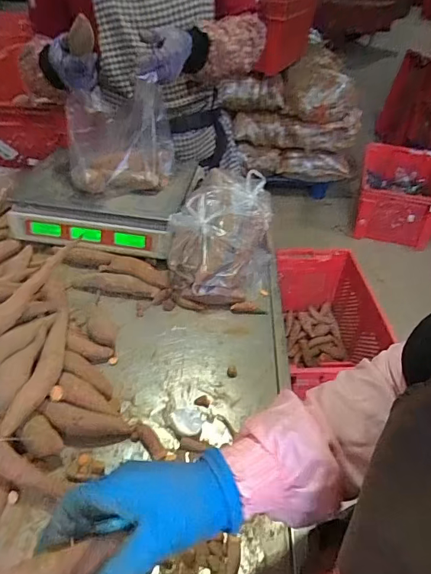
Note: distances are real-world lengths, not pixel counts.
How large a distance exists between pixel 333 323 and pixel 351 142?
1355mm

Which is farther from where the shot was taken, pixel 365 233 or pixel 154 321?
pixel 365 233

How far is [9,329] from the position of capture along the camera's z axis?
2.000 ft

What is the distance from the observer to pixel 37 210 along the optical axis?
0.831 m

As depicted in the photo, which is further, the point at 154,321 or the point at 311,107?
the point at 311,107

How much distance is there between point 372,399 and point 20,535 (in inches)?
16.43

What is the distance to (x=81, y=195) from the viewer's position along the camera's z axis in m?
0.863

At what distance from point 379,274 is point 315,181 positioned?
28.36 inches

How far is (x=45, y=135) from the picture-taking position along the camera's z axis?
1114mm

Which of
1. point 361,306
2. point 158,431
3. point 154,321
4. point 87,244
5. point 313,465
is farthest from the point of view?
point 361,306

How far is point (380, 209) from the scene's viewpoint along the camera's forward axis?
2.309 metres

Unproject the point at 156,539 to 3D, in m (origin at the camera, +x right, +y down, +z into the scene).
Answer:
(-0.040, 0.169, 0.282)

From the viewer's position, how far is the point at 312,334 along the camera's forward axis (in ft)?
6.046

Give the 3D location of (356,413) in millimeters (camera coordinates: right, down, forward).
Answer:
(118, 105, 352)

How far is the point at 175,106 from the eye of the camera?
1048 millimetres

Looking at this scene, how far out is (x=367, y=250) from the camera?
8.104ft

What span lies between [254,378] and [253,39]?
882 mm

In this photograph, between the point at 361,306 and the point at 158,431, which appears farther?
the point at 361,306

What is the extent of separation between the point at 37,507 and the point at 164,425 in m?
0.178

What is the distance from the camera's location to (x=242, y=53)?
1037 mm

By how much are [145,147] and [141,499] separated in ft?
2.450

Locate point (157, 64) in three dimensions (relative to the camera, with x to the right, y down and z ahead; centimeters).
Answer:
(-11.2, -42.8, 81.3)

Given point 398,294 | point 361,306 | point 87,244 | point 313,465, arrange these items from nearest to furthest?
point 313,465
point 87,244
point 361,306
point 398,294
